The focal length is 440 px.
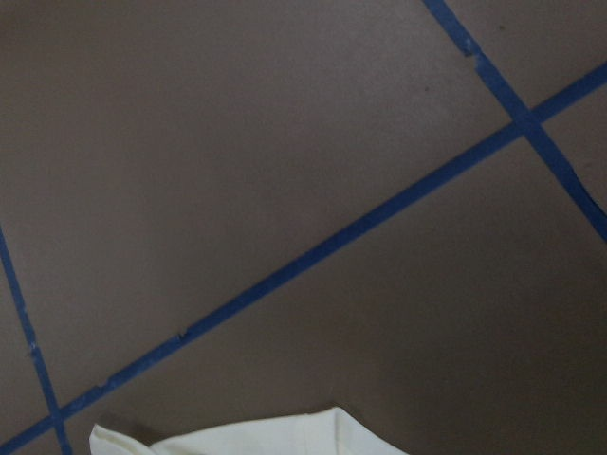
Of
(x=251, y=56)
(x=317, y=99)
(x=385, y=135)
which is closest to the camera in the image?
(x=385, y=135)

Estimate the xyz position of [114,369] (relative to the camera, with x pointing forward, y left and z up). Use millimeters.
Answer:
(327, 142, -107)

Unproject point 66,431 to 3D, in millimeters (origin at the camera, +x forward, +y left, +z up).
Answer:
(333, 182, -157)

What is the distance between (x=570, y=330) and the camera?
9.14 inches

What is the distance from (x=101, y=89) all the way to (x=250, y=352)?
0.842 ft

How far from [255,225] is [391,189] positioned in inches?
3.78

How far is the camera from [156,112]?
349mm

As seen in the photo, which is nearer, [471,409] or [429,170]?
[471,409]

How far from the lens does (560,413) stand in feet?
0.750

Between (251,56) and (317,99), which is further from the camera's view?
(251,56)

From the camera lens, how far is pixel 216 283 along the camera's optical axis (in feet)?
1.012

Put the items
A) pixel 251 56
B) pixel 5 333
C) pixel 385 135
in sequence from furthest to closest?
pixel 5 333, pixel 251 56, pixel 385 135

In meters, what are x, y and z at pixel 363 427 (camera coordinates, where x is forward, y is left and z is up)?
(0.260, -0.035, -0.119)

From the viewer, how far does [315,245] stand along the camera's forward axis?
28.8 cm

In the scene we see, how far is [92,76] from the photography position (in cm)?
37.8

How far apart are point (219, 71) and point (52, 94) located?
17.2 cm

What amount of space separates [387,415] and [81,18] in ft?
1.352

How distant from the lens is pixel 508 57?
10.28 inches

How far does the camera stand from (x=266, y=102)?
31.5 cm

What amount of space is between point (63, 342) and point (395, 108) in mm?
310

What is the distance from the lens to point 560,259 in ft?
0.781

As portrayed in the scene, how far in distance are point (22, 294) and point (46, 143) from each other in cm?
13.3

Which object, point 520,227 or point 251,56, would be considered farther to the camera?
point 251,56
